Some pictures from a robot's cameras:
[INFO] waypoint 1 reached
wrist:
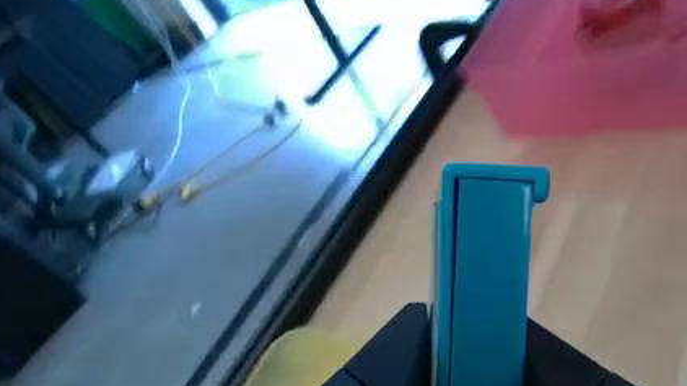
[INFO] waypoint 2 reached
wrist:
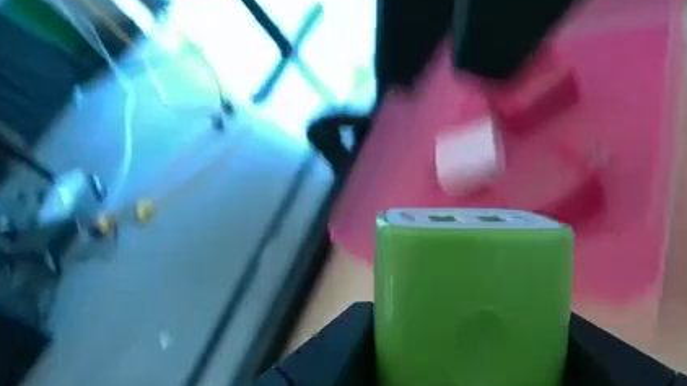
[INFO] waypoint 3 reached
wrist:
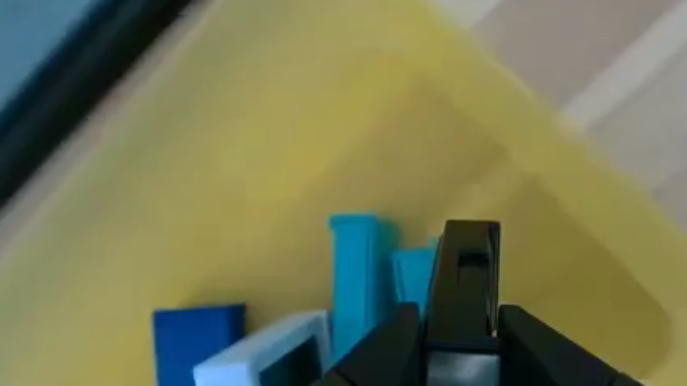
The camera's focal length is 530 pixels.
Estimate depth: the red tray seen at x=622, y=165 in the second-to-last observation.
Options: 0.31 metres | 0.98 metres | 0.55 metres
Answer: 0.31 metres
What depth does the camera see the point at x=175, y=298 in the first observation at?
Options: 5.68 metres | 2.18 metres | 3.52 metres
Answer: 2.18 metres
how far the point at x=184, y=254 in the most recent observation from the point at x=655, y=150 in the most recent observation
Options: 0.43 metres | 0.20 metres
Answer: 0.20 metres
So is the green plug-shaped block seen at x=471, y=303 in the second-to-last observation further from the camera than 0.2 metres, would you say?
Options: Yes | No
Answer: No
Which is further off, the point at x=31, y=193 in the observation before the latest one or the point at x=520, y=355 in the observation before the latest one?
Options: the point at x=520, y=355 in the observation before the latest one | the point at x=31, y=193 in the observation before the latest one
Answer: the point at x=31, y=193 in the observation before the latest one
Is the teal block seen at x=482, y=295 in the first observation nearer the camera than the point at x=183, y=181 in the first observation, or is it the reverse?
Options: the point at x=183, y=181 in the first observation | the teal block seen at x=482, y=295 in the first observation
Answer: the teal block seen at x=482, y=295 in the first observation
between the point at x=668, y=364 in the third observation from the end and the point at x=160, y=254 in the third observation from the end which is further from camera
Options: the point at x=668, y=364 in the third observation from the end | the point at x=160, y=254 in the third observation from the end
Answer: the point at x=160, y=254 in the third observation from the end
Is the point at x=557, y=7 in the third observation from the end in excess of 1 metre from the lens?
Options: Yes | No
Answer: No
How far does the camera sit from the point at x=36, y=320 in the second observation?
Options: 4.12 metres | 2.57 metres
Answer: 2.57 metres
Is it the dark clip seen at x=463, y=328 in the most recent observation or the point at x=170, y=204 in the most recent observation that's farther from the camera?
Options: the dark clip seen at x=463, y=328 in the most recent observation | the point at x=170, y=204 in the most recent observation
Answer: the point at x=170, y=204 in the most recent observation
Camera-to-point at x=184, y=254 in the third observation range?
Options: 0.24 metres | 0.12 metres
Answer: 0.24 metres
